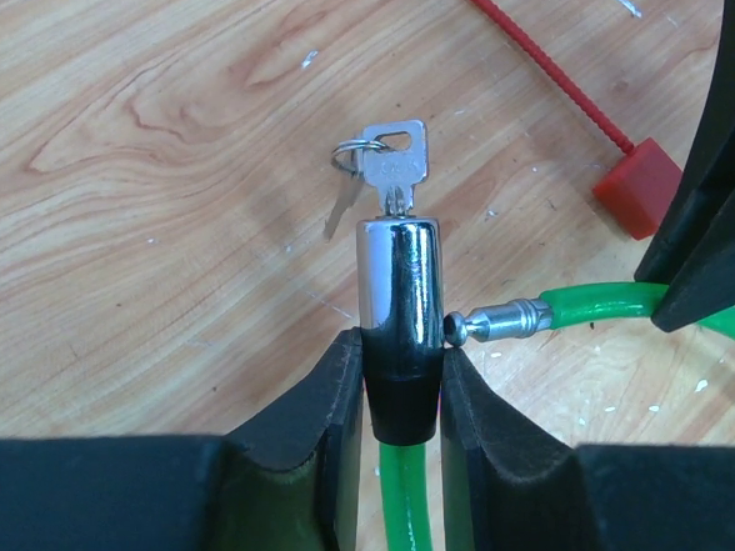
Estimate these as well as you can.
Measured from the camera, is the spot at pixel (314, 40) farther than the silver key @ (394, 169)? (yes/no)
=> yes
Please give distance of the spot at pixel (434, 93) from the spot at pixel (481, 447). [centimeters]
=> 18.6 cm
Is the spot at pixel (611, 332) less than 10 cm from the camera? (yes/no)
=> no
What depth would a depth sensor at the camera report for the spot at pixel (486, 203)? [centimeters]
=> Depth: 22.5 cm.
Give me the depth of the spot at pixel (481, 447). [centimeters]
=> Looks like 7.6 cm.
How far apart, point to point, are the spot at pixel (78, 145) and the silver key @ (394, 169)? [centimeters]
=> Estimated: 13.3 cm.
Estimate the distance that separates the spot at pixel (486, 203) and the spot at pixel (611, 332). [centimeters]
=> Roughly 7.7 cm in a straight line.
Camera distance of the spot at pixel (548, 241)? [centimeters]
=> About 22.6 cm from the camera.
